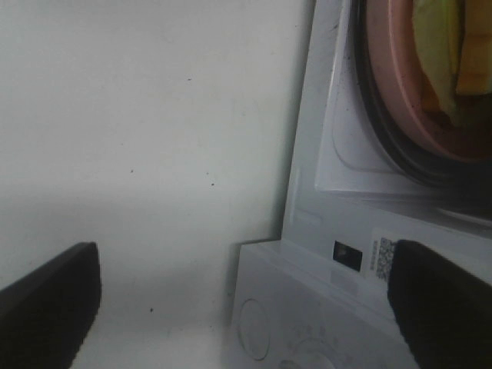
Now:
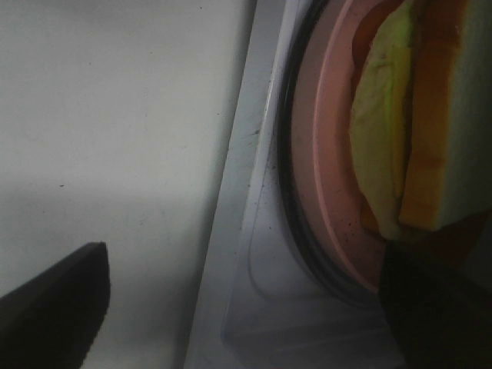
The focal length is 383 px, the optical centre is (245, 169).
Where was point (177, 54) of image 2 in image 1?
out of view
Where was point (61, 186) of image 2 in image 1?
[190, 77]
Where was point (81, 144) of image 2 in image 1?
[201, 44]
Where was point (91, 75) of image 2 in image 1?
out of view
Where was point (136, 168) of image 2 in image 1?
[240, 66]
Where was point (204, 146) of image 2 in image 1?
[288, 50]
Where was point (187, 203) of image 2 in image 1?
[278, 98]
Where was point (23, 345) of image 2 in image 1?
on the gripper
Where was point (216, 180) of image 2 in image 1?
[299, 80]
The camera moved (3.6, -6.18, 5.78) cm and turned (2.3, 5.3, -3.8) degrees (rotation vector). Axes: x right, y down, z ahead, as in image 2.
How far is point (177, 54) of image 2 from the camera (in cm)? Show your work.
In image 1: out of view, so can't triangulate
Estimated depth ≈ 22.1 cm
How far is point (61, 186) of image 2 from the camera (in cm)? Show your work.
In image 1: (190, 77)
Lens distortion: small
Corrected for the turn = (190, 77) rotated by (-2.3, -5.3, 3.8) degrees = (160, 87)
Shift in x = 160 - 61 = 99 px
Pixels from centre = 160 - 245 = -85 px
Depth = (focal length × move right - pixels from centre × move ahead) / shift = (383 × 3.6 - (-85) × 5.78) / 99 = (1378.8 - (-491.3)) / 99 = 1870.1 / 99 = 18.9 cm
